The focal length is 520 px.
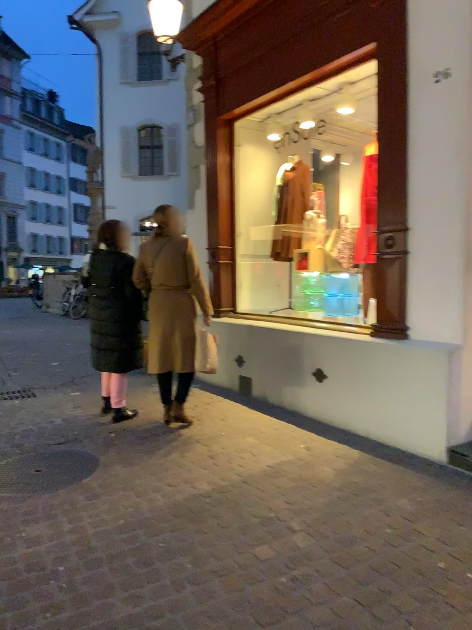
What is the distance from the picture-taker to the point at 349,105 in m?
4.34

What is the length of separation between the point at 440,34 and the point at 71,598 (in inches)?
137

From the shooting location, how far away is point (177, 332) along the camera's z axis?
12.9 feet

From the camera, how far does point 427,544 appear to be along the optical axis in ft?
7.41

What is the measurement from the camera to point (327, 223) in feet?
16.0

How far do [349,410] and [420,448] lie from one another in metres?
0.62

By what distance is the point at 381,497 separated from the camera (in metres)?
2.70

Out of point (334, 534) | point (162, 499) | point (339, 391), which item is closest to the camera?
point (334, 534)

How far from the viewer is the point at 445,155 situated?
3127 millimetres

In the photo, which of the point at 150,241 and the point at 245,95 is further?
the point at 245,95

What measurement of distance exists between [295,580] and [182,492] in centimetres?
96

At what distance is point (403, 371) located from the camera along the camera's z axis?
11.0ft

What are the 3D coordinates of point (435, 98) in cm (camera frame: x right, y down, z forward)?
(122, -127, 318)

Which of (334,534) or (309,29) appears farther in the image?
(309,29)

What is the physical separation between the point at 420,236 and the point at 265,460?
172cm

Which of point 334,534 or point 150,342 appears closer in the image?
point 334,534

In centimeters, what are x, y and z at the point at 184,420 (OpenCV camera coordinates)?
(-39, 86, 398)

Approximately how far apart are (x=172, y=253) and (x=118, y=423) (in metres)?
1.41

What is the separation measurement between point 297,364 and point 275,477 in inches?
53.2

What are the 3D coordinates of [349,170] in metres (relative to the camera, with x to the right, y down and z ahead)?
(0.99, -1.19, 4.52)

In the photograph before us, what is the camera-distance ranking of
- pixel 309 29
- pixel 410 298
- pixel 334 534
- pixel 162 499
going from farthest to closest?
pixel 309 29
pixel 410 298
pixel 162 499
pixel 334 534

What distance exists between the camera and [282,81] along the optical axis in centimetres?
439

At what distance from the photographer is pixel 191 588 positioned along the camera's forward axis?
79.7 inches
